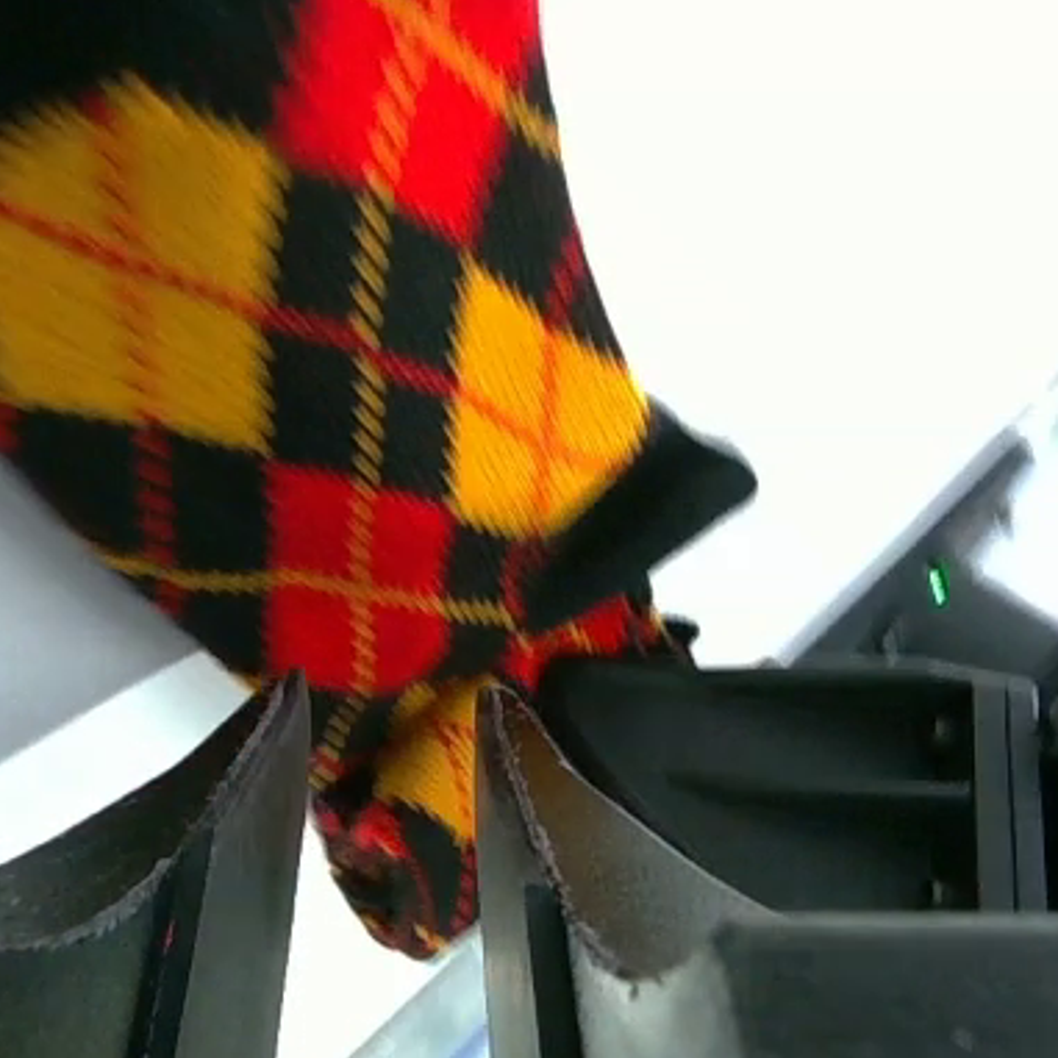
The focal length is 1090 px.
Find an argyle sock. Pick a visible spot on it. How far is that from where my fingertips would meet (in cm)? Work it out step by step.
Where the fingertips would meet: pixel (391, 705), depth ≈ 14.9 cm
Argyle sock: pixel (206, 331), depth ≈ 11.8 cm
Ahead = object depth - fingertip depth = 11.8 - 14.9 = -3.1 cm
Right of the fingertips ≈ -1.9 cm
Down from the fingertips ≈ -4.4 cm
Distance = √(ahead² + right² + down²) = √((-3.1)² + (-1.9)² + (-4.4)²) = 5.7 cm
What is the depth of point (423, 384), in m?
0.140
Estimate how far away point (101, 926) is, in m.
0.066
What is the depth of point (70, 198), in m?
0.102
